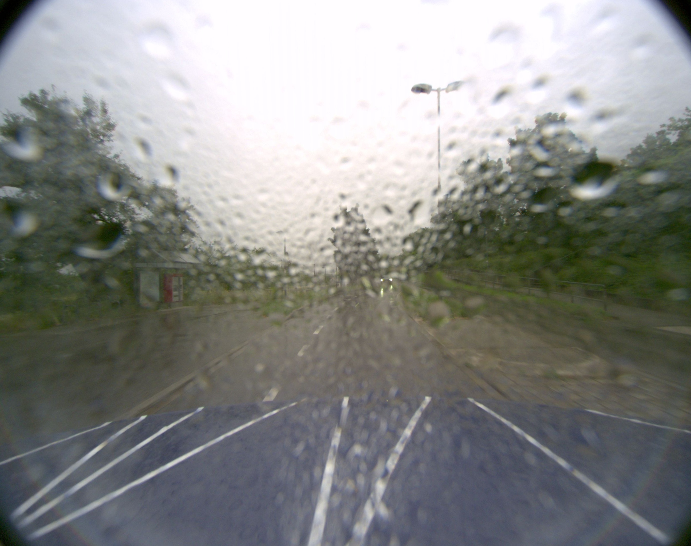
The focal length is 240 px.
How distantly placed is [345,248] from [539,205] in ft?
62.7

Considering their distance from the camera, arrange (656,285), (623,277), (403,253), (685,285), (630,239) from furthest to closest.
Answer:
(403,253), (630,239), (623,277), (656,285), (685,285)

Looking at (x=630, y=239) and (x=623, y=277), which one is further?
(x=630, y=239)

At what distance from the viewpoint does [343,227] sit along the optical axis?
30753 mm

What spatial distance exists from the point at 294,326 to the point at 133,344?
4.02 metres

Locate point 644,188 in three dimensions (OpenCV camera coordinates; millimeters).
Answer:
(12882, -3783, 10495)

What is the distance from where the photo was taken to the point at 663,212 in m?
10.6

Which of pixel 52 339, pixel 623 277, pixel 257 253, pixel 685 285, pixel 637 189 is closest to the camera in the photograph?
pixel 52 339

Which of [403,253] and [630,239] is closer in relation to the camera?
[630,239]

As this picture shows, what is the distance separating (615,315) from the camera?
8.27m

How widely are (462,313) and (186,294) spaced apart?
53.8ft

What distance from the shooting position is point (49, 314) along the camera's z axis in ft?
30.9

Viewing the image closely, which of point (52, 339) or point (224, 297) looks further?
point (224, 297)

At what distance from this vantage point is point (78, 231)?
33.6ft

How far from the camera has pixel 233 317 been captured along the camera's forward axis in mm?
10450

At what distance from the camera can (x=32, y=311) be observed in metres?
9.89

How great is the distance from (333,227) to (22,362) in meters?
28.5

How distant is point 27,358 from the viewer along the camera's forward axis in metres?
5.11

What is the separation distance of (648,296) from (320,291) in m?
15.9

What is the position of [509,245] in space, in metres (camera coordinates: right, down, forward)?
(20.51, -3.76, 30.63)

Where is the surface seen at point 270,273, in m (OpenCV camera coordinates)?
(-8.66, -0.24, 27.41)

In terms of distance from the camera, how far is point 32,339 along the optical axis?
23.0 feet

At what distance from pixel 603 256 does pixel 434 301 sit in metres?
11.3
